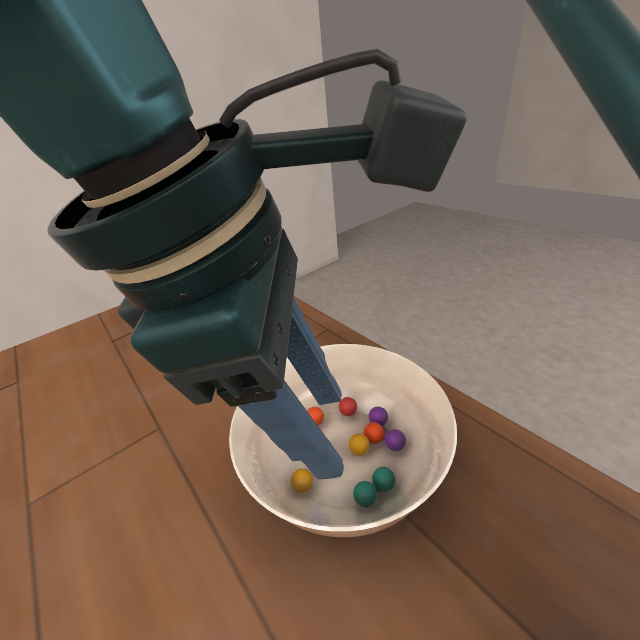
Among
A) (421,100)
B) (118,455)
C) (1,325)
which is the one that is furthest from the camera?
(1,325)

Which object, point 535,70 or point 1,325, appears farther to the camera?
point 535,70

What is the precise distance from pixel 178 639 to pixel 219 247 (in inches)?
8.47

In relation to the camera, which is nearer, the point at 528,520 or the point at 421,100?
the point at 421,100

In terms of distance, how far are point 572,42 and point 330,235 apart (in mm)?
2225

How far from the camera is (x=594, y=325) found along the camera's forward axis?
1.602 metres

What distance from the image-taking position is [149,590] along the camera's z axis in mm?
204

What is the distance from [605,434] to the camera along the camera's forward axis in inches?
44.98

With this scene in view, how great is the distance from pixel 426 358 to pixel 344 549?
4.608 ft

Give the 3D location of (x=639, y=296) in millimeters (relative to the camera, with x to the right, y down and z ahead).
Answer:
(1641, -121, 1751)

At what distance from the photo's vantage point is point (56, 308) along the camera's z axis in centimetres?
149.2

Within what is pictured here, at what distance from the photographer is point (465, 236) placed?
8.529 feet

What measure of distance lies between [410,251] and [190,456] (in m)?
2.411

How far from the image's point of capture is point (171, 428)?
11.95 inches

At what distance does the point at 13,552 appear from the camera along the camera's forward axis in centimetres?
23.0

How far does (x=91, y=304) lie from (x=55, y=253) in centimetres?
26.2

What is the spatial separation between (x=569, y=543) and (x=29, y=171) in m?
1.769

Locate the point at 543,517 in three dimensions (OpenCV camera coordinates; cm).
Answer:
(14.0, 12.4, 21.4)

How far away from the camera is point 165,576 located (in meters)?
0.209

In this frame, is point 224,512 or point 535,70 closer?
point 224,512

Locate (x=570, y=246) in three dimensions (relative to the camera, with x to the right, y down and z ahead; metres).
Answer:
(1.680, -0.493, 2.286)

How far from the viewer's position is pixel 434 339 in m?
1.639

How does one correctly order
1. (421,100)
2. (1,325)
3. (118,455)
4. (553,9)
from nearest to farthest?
(421,100) → (553,9) → (118,455) → (1,325)
